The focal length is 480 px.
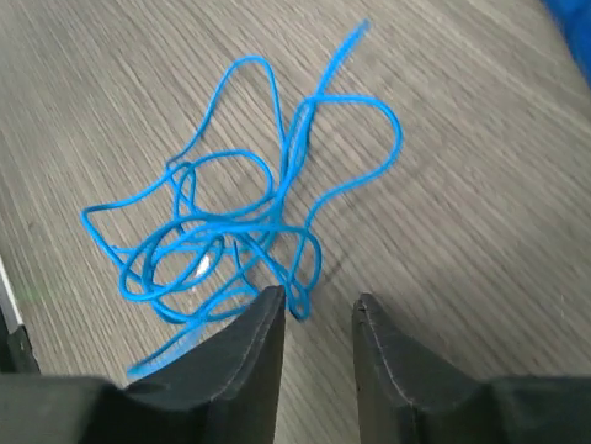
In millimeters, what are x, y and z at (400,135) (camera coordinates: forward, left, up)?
(158, -35, 28)

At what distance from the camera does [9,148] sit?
28.0 centimetres

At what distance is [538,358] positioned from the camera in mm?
122

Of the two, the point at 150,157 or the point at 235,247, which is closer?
the point at 235,247

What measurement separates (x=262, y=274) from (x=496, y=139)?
0.294 feet

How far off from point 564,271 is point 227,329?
8.9cm

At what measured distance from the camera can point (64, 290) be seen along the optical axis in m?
0.23

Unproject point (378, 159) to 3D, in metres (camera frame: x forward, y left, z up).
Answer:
(0.160, -0.028, 0.020)

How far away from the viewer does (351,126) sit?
168mm

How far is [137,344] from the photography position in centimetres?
19.7

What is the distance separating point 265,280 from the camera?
173mm

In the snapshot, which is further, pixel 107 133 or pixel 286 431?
pixel 107 133

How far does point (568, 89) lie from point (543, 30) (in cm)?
2.1

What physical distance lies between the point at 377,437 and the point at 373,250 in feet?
0.27

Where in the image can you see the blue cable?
(207, 244)

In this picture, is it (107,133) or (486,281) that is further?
(107,133)

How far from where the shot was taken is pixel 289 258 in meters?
0.17

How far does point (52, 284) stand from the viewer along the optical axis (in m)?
0.23
